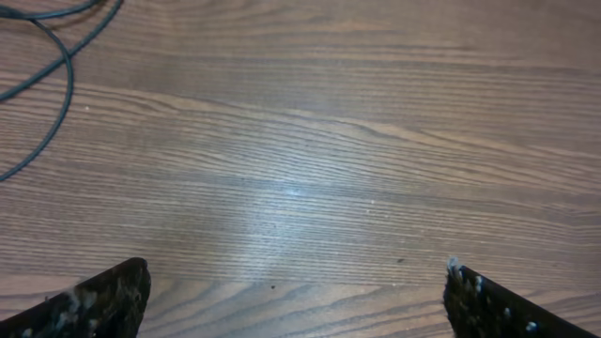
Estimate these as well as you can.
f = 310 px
1. Estimate how far from the lens pixel (317, 53) is.
1. 0.33 metres
2. 0.56 metres
3. 0.19 metres
1
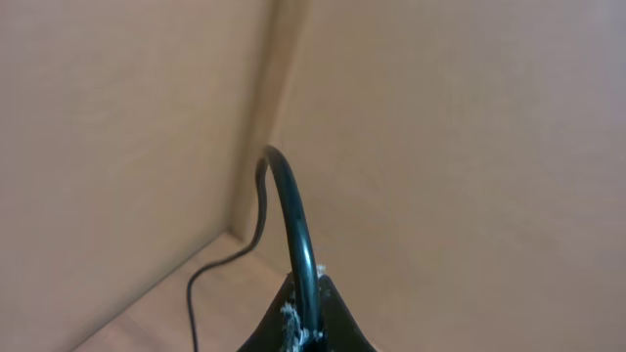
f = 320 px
2. Estimate how far from the lens pixel (239, 128) is.
1. 0.30 metres
2. 2.14 metres
3. 0.58 metres
4. 1.11 metres
3
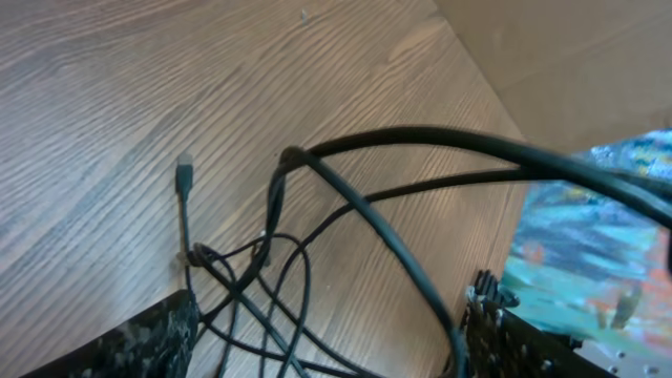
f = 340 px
3. Estimate how far from the lens pixel (143, 209) is.
1. 0.62 metres
2. 1.21 metres
3. 0.32 metres
4. 2.36 metres
3
